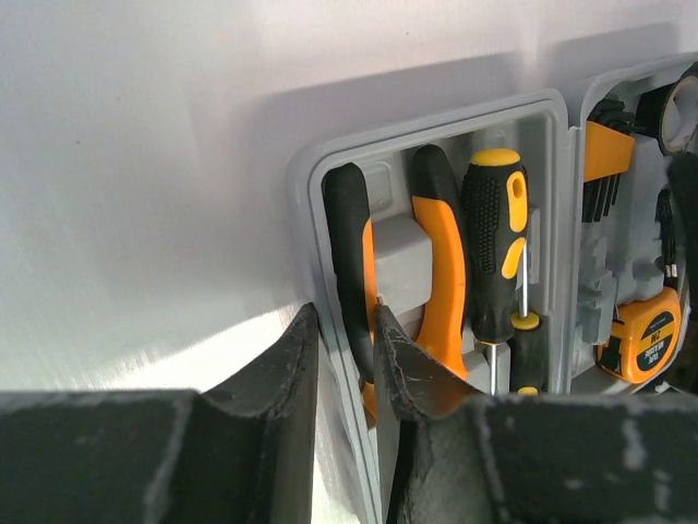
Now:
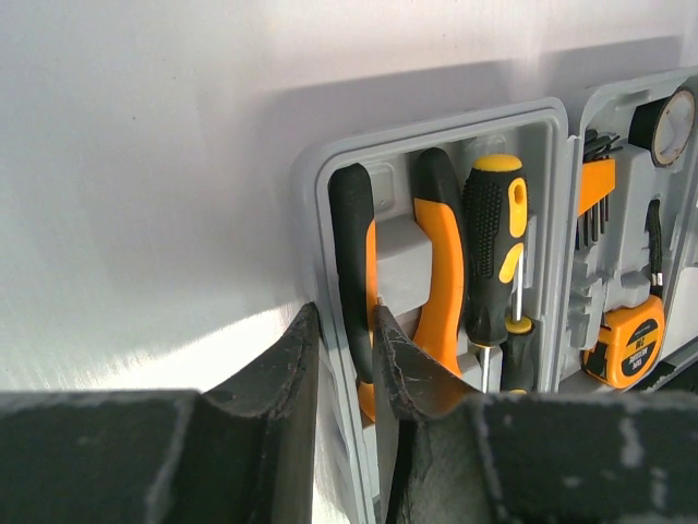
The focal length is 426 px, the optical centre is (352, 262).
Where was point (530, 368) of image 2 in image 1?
[540, 365]
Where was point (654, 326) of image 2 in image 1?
[670, 319]
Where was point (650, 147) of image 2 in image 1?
[657, 135]
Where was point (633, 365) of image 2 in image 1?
[649, 359]
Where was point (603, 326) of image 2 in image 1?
[616, 321]
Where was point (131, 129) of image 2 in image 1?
[124, 139]
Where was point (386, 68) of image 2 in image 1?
[379, 67]
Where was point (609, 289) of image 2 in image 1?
[620, 282]
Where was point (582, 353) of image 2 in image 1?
[596, 348]
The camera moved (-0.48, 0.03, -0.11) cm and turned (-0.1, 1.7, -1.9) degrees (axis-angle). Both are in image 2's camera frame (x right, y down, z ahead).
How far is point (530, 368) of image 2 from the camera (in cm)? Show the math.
Match in image 1: (540, 365)
Lens distortion: small
With the camera's turn undone = (540, 365) rotated by (0.1, -1.7, 1.9) degrees = (522, 369)
Disparity in x = 522 - 530 = -8 px, too small to triangulate
Estimated depth ~ 21.8 cm
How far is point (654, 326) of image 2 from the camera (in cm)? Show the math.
Match in image 1: (670, 319)
Lens distortion: small
With the camera's turn undone = (670, 319) rotated by (0.1, -1.7, 1.9) degrees = (649, 327)
Disparity in x = 649 - 654 = -5 px, too small to triangulate
Estimated depth ~ 29.8 cm
